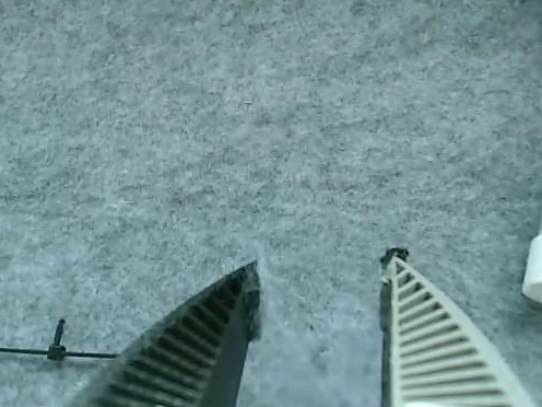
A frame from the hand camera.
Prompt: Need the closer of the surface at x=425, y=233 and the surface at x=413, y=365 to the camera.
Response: surface at x=413, y=365

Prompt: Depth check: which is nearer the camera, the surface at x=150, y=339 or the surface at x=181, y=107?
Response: surface at x=150, y=339

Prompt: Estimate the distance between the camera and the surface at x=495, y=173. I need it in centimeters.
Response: 17.4

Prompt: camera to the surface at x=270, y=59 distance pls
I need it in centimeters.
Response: 21.0

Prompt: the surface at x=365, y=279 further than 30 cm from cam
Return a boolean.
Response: False

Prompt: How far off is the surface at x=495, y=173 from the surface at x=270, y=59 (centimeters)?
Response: 10.1

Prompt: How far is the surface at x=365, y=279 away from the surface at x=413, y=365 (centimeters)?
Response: 7.3

